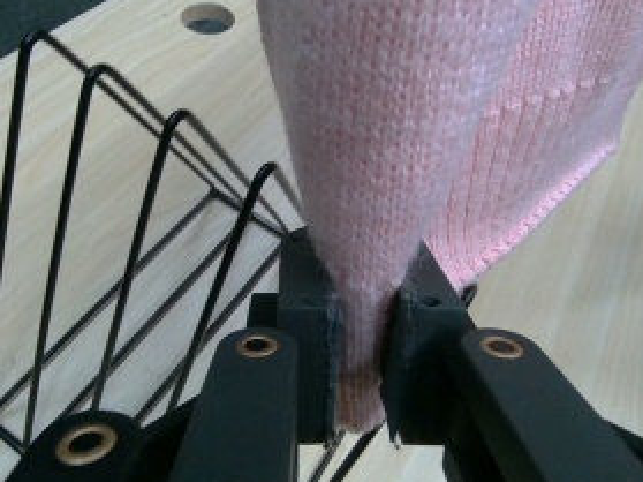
The 3D distance between point (540, 402) and point (342, 462) comes to 0.229 m.
By my estimate, point (618, 347) is 0.340 m from the camera.
The estimated depth of point (335, 93) from the camera is 0.063 m.
From the lens, point (91, 356) is about 0.278 m away.
In camera coordinates, point (570, 268) has a depth of 0.369 m.
Of point (125, 1) and point (540, 402), nearest the camera position is point (540, 402).
